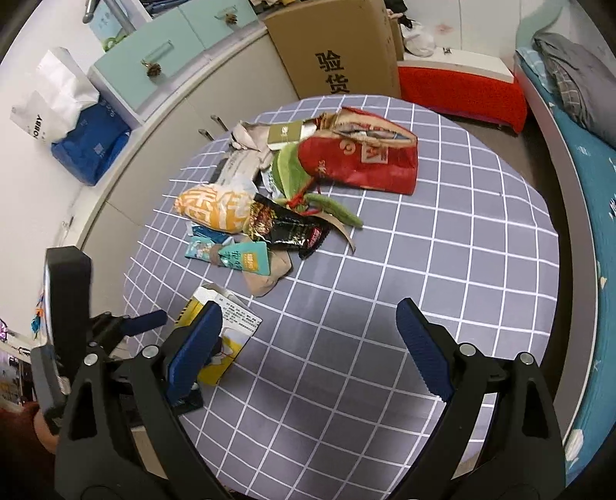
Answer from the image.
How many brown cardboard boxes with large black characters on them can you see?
Just one.

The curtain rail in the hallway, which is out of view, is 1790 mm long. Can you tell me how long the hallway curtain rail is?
1790 mm

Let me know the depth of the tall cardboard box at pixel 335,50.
71.6 centimetres

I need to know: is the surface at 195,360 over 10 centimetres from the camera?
no

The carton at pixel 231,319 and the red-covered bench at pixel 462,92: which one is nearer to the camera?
the carton

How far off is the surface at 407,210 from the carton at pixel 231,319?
19.8 centimetres

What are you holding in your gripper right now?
My gripper isn't holding anything; its fingers are open above the table.

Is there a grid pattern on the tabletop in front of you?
Yes, the tabletop has a grid of pale lines.

